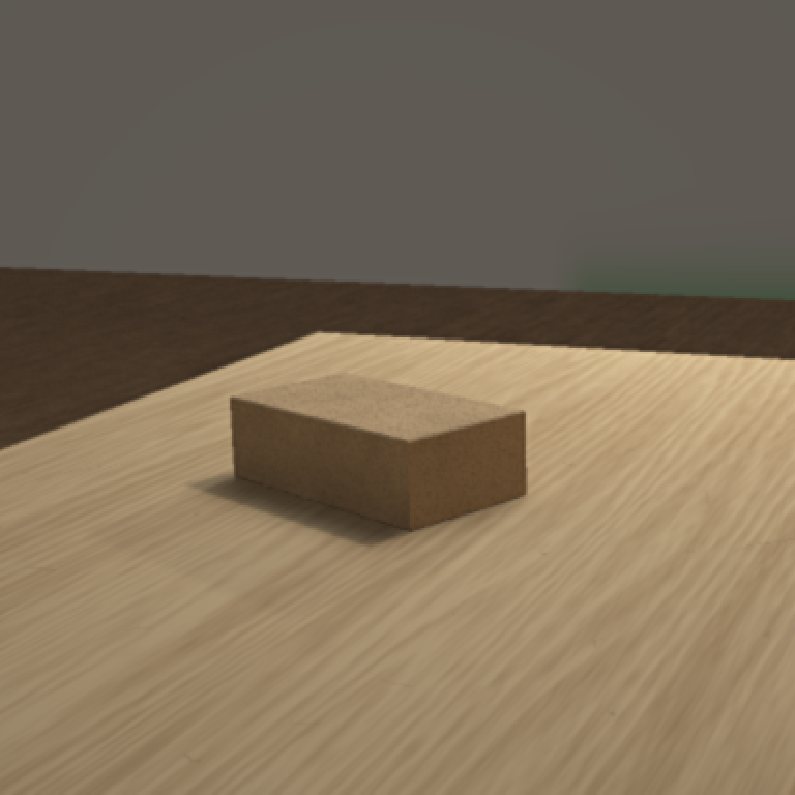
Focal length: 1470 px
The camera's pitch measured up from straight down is 77°.
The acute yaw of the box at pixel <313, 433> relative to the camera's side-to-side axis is 48°.
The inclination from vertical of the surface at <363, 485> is 0°.
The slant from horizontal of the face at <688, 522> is 0°.
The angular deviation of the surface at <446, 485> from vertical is 0°.
